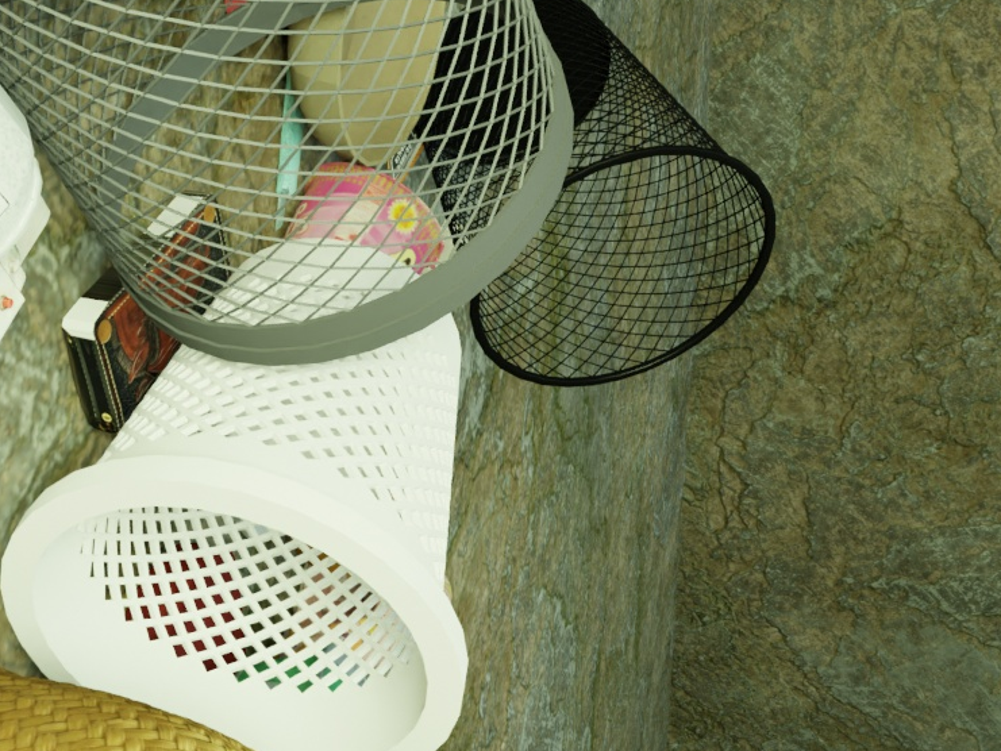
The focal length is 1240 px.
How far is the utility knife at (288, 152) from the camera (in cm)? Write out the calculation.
Edges: (289, 74), (280, 228)
Real size parallel to the image plane ≈ 9.4 cm
Size in the image = √((289 - 280)² + (228 - 74)²) = 154 px
Distance from the camera = focal length · real size / size in the image = 1240 · 9.4 / 154 = 75.7 cm
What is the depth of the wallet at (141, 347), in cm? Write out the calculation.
Edges: (215, 204), (77, 392)
Real size parallel to the image plane ≈ 11.8 cm
Size in the image = √((215 - 77)² + (392 - 204)²) = 233 px
Distance from the camera = focal length · real size / size in the image = 1240 · 11.8 / 233 = 62.8 cm
